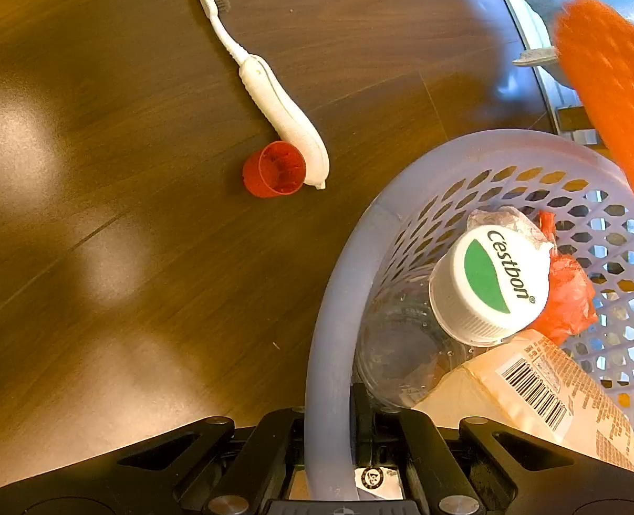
The table at (81, 197) is at a depth of 214 mm.
The picture puts the basket at (331, 349) at a depth of 92 mm.
Of point (258, 153) and point (401, 1), nearest the camera position is point (258, 153).
The estimated depth of point (142, 429) from the camera is 227 mm.
The vector from the table at (81, 197) to the basket at (331, 349) has a length of 204 mm.
The distance from point (401, 1) to point (80, 252) is 428 mm.
The camera's distance to point (179, 319) comes out to 249 mm.
When point (60, 338) and point (430, 50) are compared by camera distance, the farther is point (430, 50).
